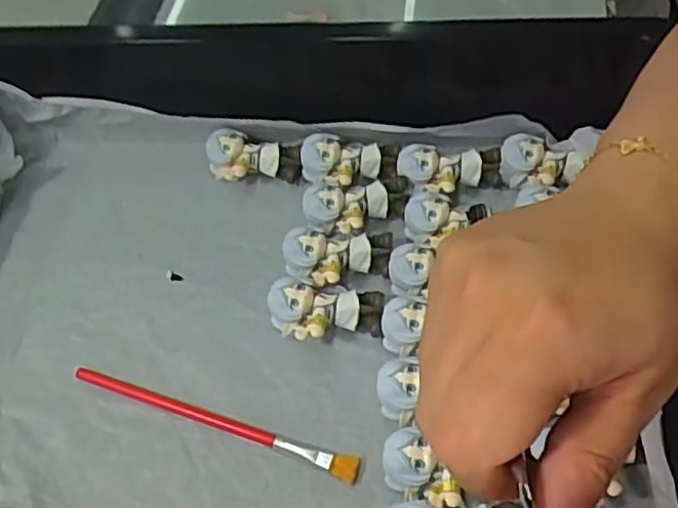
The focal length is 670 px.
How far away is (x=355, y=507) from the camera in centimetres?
32.3

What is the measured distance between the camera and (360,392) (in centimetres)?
35.8

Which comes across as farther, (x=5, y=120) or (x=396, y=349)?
(x=5, y=120)

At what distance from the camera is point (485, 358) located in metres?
0.16

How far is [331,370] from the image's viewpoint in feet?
1.20

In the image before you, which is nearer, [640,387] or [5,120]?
[640,387]

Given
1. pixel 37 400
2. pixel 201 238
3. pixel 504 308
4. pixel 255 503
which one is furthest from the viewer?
pixel 201 238

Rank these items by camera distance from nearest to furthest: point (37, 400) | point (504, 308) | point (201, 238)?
point (504, 308), point (37, 400), point (201, 238)

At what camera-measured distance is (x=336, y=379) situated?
0.36m

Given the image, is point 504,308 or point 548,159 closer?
point 504,308

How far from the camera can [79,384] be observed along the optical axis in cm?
37.2

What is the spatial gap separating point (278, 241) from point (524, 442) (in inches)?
10.80

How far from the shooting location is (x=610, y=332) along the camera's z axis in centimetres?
15.7

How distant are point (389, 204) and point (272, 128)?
0.09 metres

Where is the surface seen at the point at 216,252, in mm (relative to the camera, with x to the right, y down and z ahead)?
(-76, -1, 414)

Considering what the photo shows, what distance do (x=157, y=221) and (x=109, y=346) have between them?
0.09 metres

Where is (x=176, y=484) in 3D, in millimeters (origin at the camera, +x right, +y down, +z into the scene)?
(-82, 117, 339)

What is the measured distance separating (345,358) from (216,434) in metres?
0.08

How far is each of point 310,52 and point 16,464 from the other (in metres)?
0.28

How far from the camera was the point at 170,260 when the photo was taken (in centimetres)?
41.5

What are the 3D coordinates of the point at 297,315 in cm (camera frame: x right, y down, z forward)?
(-2.2, 3.4, 36.4)

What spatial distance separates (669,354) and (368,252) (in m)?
0.23

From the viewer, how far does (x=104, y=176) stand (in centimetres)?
44.2
